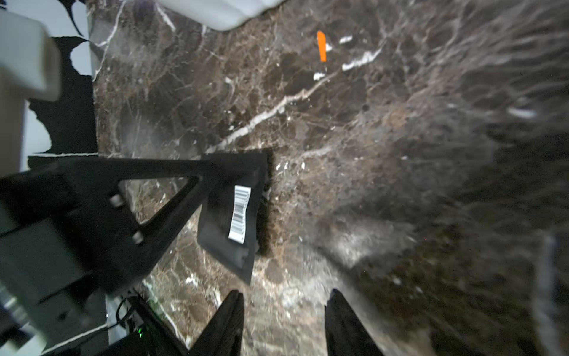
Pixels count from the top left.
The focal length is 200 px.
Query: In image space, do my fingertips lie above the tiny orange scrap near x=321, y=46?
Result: no
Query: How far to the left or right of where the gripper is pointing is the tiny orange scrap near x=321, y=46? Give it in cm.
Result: 2.0 to the right
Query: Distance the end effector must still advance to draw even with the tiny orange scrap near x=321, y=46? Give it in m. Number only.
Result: 0.063
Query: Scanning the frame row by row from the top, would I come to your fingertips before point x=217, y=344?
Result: yes
